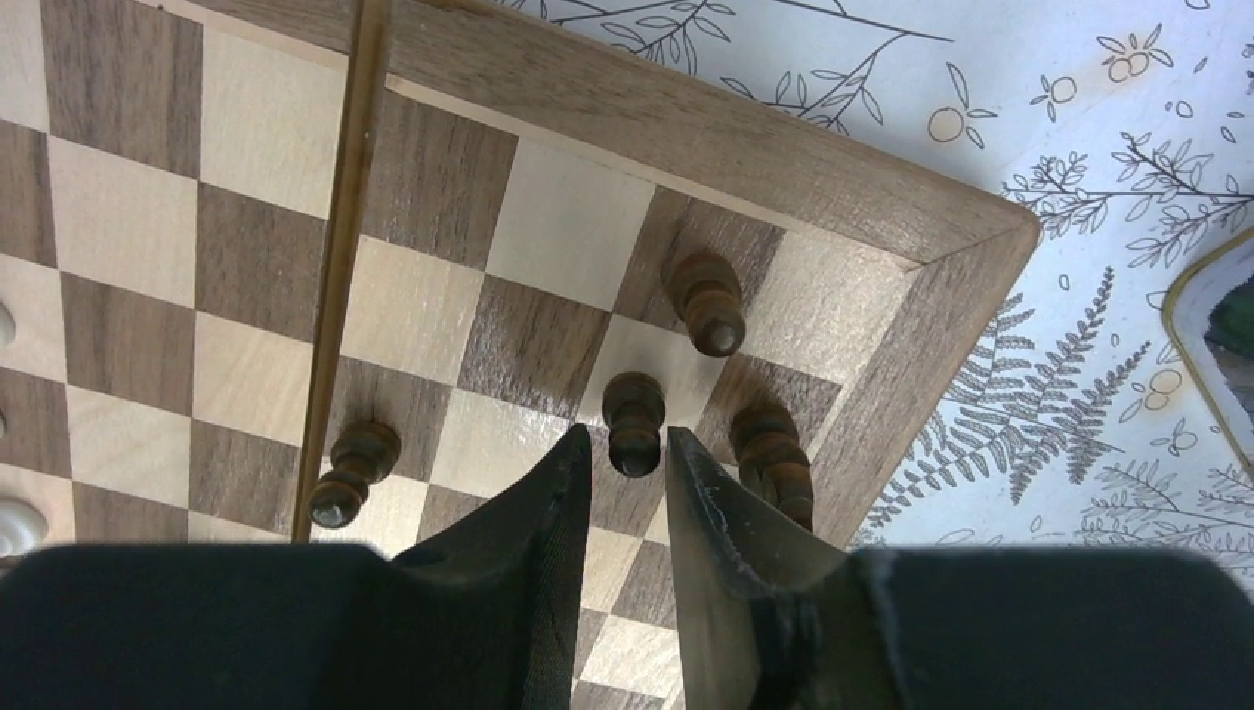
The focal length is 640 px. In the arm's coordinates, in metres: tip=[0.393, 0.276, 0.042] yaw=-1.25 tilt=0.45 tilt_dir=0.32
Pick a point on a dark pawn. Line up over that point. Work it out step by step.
Dark pawn: at (633, 406)
Where the gripper would land: (629, 440)
Gap right in the picture ≈ 0.002 m
Gap up in the picture ≈ 0.008 m
Picture right, in the arm's axes = (cos(yaw), sin(yaw)) = (cos(-1.25), sin(-1.25)) = (0.315, -0.949)
Picture up, in the arm's axes = (-sin(yaw), cos(yaw)) = (0.949, 0.315)
Move = gap right × picture right + gap up × picture up = 0.002 × (0.315, -0.949) + 0.008 × (0.949, 0.315) = (0.008, 0.001) m
Target = tip + move = (0.393, 0.276) + (0.008, 0.001) = (0.401, 0.277) m
Length of the move = √(0.008² + 0.001²) = 0.008 m
Lined up before the move (within 0.02 m)? 0.008 < 0.02, so yes
